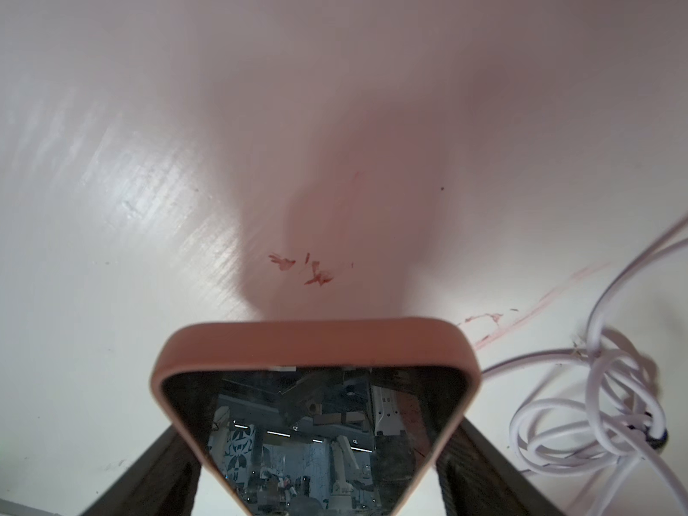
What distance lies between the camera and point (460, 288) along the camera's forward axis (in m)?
0.121

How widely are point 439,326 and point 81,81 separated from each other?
111mm

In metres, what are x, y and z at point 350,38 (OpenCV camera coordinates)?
(0.001, -0.053, 0.075)

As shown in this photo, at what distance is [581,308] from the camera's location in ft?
0.433

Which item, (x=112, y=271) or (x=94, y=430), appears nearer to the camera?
(x=112, y=271)

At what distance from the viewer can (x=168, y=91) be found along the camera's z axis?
0.249 ft

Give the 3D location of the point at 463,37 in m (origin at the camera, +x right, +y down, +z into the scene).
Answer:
(0.031, -0.054, 0.078)

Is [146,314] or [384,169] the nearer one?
[384,169]

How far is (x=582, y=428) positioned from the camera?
179 millimetres

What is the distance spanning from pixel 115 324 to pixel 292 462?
9.1 cm

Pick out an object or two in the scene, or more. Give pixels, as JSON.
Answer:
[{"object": "phone", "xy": [316, 424]}]

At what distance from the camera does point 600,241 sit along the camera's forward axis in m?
0.115

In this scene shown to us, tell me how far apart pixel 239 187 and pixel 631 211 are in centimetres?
13.5

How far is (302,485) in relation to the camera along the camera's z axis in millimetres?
102

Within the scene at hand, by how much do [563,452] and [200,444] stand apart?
221 mm

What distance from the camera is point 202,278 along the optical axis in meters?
0.108

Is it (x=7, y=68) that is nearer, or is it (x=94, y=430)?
(x=7, y=68)

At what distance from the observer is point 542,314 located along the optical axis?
13.2cm
